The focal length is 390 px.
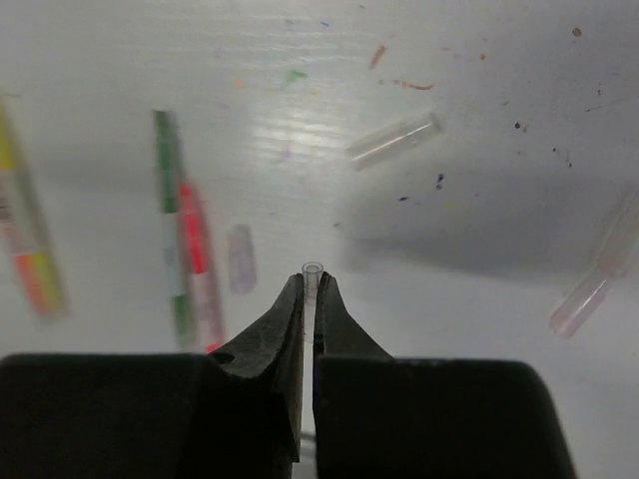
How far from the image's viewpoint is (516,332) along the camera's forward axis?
183mm

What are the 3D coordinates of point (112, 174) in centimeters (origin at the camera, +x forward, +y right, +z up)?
(18.6, -10.2, 3.0)

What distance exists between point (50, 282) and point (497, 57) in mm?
258

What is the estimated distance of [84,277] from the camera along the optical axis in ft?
0.738

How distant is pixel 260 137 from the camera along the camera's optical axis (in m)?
0.161

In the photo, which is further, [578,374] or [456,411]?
[578,374]

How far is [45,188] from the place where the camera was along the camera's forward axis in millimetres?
198

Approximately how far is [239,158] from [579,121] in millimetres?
130

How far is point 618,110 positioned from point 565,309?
0.280 ft

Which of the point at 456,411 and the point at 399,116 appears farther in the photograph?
the point at 399,116

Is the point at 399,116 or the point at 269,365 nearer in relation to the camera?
the point at 269,365

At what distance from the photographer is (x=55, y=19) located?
0.155 m

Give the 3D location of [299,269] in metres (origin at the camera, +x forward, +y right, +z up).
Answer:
(0.191, -0.014, -0.016)

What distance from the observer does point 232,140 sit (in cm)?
16.5

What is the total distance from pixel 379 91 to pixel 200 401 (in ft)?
0.435

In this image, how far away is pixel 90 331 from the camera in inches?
9.79

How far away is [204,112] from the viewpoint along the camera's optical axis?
0.528 ft
